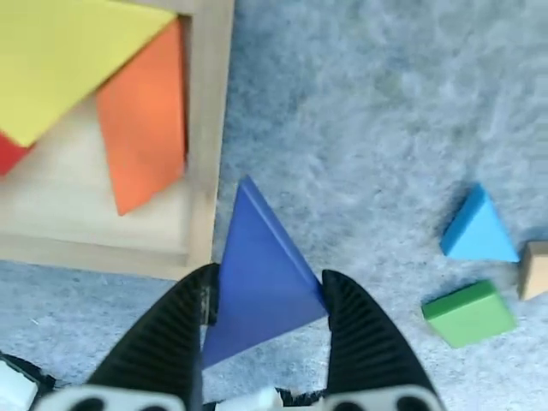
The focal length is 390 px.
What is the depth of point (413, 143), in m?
0.134
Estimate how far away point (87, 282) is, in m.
0.186
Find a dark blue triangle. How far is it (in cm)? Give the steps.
Position in the image: (258, 274)
Endpoints: (219, 271), (321, 291)
Apparent span = √((321 - 219)² + (291 - 271)²) = 104 px
Actual span ≈ 3.1 cm
Distance from the camera = focal length · actual span / apparent span = 390 · 3.1 / 104 = 11.6 cm
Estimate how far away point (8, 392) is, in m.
0.231
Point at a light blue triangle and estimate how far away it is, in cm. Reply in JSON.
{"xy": [479, 229], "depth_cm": 14.8}
